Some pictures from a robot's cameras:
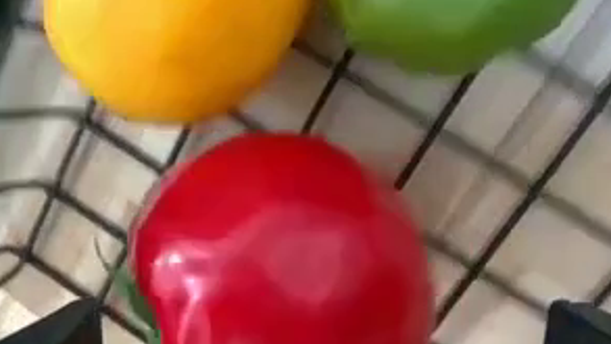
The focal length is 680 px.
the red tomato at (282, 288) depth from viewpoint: 4.7 inches
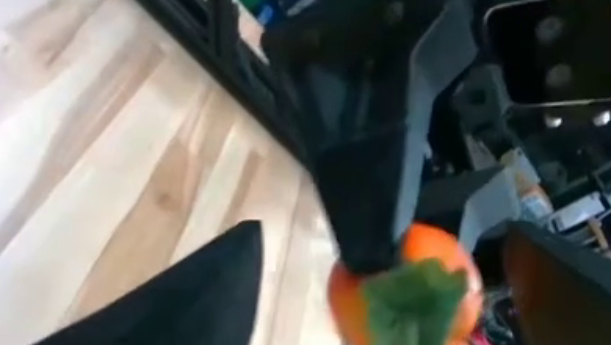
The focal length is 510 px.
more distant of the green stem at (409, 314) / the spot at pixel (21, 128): the spot at pixel (21, 128)
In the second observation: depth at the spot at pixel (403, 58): 5.3 inches
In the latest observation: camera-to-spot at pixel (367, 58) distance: 5.6 inches
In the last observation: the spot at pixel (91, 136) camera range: 14.4 inches
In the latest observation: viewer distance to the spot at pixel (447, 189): 6.8 inches
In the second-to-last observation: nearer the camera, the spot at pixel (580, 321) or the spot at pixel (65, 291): the spot at pixel (580, 321)
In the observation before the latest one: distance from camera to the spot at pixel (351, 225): 4.9 inches
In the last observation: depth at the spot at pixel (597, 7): 6.0 inches
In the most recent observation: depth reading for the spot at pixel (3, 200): 11.6 inches
